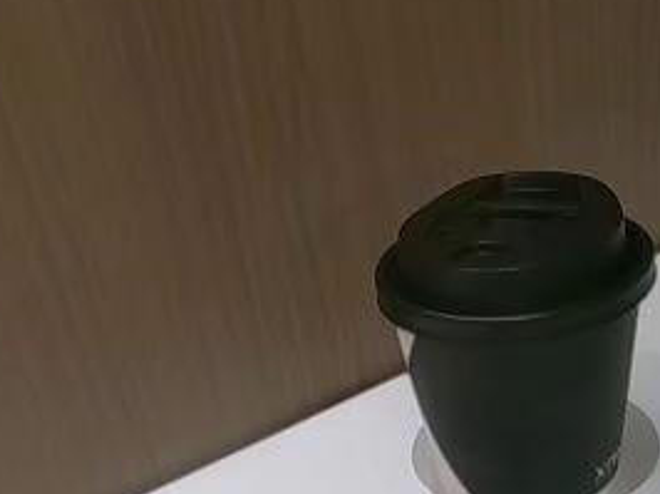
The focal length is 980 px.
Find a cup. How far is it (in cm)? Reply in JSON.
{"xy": [519, 343], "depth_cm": 29.3}
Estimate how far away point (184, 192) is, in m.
0.381
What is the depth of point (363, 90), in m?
0.399
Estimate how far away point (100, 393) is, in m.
0.397
